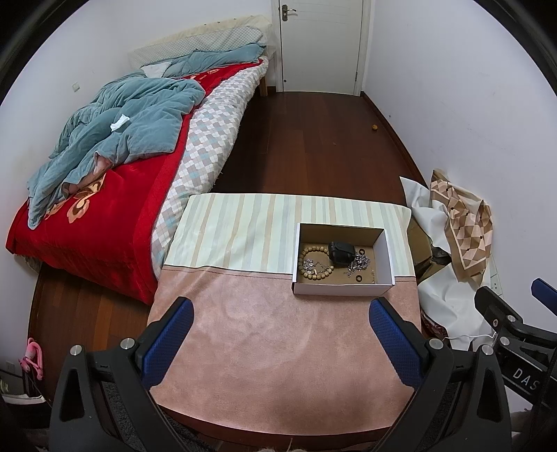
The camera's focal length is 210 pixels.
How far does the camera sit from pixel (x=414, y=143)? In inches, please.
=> 43.8 in
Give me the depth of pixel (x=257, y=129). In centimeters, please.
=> 148.2 cm
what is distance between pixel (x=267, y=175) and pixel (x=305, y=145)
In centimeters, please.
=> 38.5 cm
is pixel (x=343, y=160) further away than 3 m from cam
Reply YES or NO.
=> NO
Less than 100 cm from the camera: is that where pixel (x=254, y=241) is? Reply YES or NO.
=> YES
